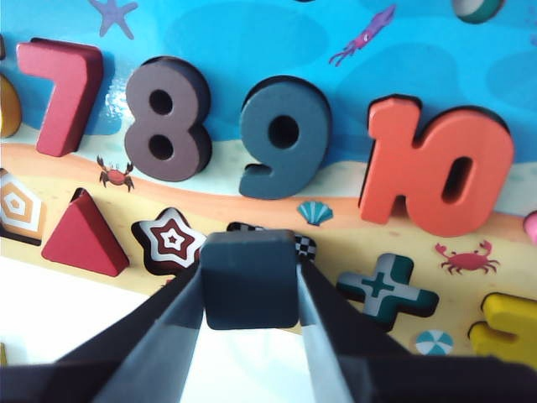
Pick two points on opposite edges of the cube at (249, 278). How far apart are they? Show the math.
Real size ~ 3.3 cm
Opposite edges: (248, 228), (251, 328)
Size in the image = sqrt((251 - 248)**2 + (328 - 228)**2) = 100 px
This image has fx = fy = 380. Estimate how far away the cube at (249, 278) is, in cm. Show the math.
Depth = focal length * real size / size in the image = 380 * 3.3 / 100 = 12.5 cm
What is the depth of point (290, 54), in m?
0.113
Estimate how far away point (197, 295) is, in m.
0.122
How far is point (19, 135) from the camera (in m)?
0.148
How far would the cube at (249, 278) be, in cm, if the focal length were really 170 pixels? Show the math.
Depth = focal length * real size / size in the image = 170 * 3.3 / 100 = 5.6 cm
